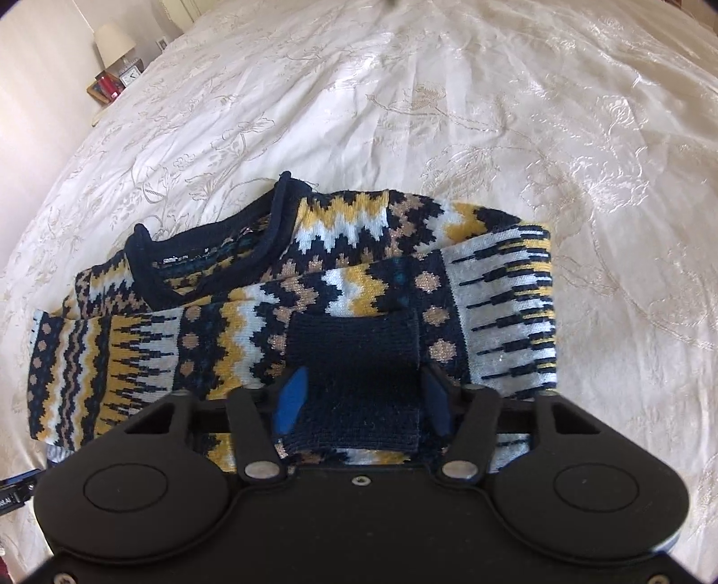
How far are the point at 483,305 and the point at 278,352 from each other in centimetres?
10.5

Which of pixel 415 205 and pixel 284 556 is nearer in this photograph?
pixel 284 556

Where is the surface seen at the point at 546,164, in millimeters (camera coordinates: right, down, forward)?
(118, -85, 181)

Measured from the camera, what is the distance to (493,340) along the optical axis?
143 millimetres

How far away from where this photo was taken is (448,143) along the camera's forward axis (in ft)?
0.70

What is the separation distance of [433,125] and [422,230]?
107mm

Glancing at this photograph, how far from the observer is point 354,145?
0.24 m

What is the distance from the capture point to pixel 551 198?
6.64 inches

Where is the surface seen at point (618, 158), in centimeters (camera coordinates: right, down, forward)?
(17.4, -9.3, 16.5)

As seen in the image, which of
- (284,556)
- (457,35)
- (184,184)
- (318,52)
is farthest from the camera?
(318,52)

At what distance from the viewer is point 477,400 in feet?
0.28

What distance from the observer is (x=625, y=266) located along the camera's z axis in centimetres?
13.5

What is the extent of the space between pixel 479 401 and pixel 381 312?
9.0cm

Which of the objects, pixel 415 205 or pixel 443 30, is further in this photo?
pixel 443 30

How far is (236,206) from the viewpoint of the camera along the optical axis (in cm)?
24.6

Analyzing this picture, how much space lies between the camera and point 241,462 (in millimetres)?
58

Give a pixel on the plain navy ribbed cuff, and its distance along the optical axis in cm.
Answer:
(354, 360), 15.4 cm

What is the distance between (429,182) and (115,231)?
332mm
